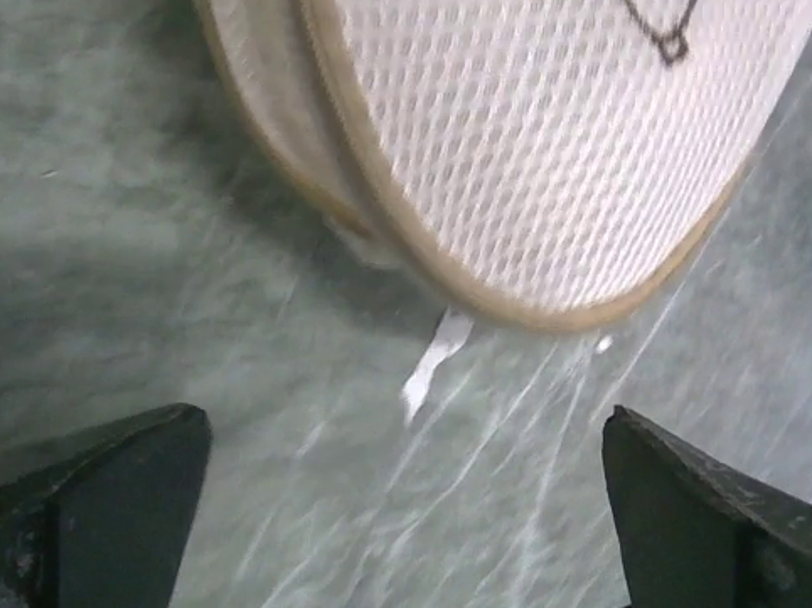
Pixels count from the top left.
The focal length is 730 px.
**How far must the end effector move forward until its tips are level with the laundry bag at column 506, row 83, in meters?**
0.034

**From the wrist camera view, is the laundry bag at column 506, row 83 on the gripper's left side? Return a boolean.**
False

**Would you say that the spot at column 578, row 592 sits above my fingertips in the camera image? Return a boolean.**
False

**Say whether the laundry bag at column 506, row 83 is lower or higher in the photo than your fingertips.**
Higher

